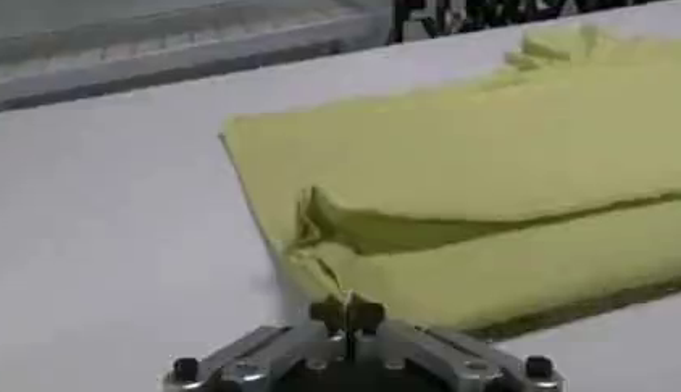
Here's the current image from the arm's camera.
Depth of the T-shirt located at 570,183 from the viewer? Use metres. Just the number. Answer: 0.323
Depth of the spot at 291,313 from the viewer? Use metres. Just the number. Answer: 0.250
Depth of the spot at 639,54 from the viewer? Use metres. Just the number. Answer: 0.517
